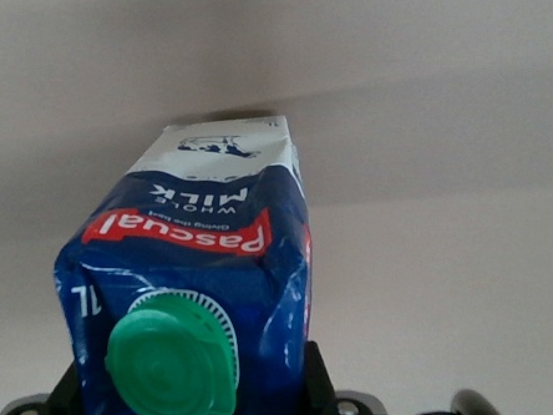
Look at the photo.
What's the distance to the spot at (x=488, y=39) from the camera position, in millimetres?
Close to 284 mm.
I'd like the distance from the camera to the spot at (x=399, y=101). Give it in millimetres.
I'd say 304 mm.
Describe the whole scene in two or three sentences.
A blue and white carton of Pascual whole milk appears upside down in the view, with its green cap toward the bottom of the picture. Dark parts of what looks like a gripper are visible along the bottom edge. The background is a plain, pale grey surface with a soft shadow across it.
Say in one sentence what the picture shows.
The picture shows a one-litre Pascual whole milk carton with a green cap, seen upside down against a plain pale background, with dark gripper parts at the bottom edge.
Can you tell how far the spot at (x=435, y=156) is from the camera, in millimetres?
Its depth is about 322 mm.
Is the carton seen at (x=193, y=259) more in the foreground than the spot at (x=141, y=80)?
yes
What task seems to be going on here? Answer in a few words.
Gripping or handling a carton
